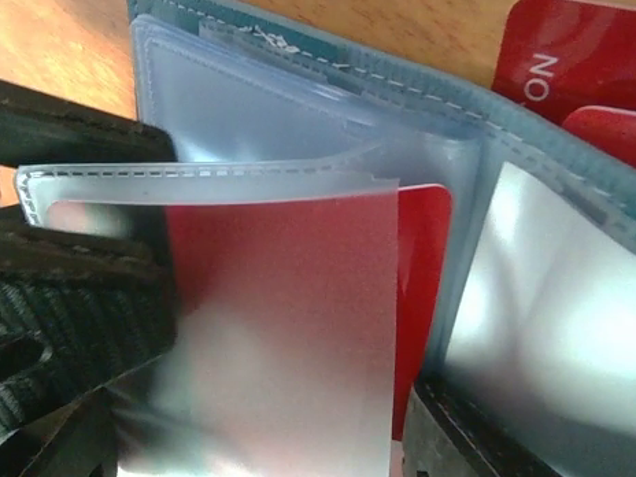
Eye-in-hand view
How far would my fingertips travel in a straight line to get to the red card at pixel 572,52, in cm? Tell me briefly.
The red card at pixel 572,52 sits 7.2 cm from the gripper's fingertips.
